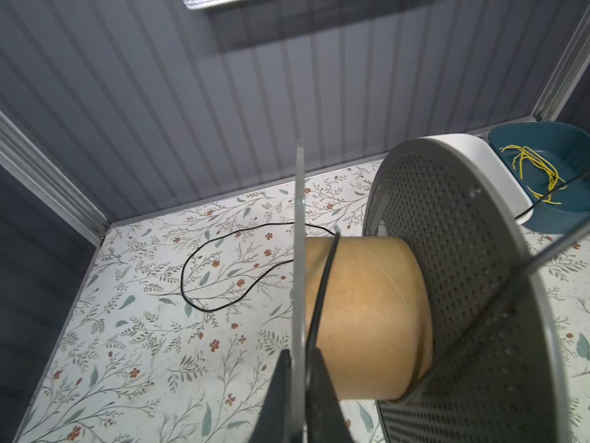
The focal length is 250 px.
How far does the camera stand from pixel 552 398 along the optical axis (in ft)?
0.201

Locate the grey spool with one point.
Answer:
[461,268]

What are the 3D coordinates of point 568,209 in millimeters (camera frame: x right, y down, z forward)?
(493, -20, 441)

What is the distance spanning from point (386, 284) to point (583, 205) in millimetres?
576

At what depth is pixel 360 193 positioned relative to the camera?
1.823ft

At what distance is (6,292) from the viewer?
1.429 feet

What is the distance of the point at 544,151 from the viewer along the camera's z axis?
0.530 meters

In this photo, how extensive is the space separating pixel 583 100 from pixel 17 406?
1.264 meters

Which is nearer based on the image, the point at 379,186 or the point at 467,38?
the point at 379,186

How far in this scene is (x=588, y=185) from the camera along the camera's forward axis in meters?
0.457

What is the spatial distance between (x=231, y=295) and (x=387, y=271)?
0.376 metres

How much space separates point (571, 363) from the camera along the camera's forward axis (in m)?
0.308

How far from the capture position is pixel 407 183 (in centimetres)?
13.8

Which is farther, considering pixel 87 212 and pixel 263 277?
pixel 87 212

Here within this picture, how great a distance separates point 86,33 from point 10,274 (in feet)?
1.341

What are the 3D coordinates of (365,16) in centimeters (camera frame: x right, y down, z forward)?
(13.0, -35.0, 45.4)

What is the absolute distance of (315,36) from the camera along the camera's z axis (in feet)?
1.520

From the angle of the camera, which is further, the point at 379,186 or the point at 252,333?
the point at 252,333
